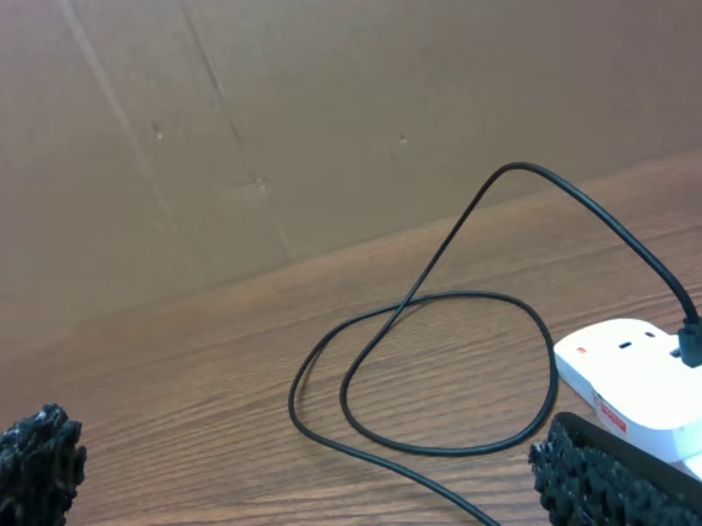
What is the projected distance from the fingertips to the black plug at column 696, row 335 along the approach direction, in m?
0.115 meters
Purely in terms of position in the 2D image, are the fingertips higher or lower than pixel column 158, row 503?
Higher
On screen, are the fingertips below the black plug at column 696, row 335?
Yes
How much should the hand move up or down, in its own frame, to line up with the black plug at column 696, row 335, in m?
0.052 meters down
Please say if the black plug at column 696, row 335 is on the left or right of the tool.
Right
